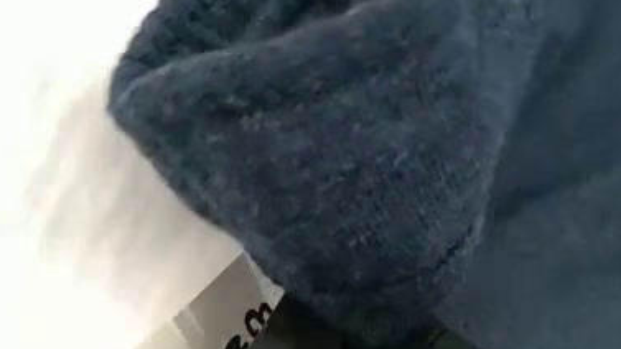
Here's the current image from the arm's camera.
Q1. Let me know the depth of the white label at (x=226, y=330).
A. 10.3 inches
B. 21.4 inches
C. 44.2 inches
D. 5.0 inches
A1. D

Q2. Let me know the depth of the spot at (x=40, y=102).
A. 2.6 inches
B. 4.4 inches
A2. B

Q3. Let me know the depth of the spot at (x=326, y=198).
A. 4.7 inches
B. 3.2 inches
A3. B

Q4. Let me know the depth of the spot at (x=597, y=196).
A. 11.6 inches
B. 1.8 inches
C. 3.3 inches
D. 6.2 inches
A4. D

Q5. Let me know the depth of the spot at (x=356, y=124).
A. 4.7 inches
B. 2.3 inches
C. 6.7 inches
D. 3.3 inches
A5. D

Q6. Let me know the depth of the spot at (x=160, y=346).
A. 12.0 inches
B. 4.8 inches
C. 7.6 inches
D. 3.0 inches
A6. B

